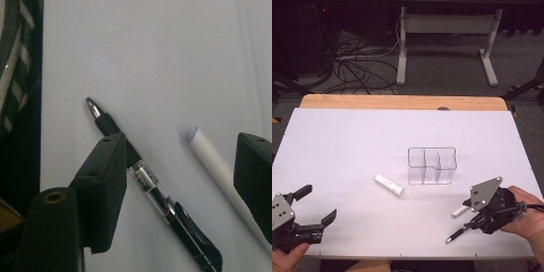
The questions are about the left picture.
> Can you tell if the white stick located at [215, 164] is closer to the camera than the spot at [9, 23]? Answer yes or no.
yes
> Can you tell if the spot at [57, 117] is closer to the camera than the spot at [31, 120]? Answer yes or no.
yes
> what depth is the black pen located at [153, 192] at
Its depth is about 15.8cm.
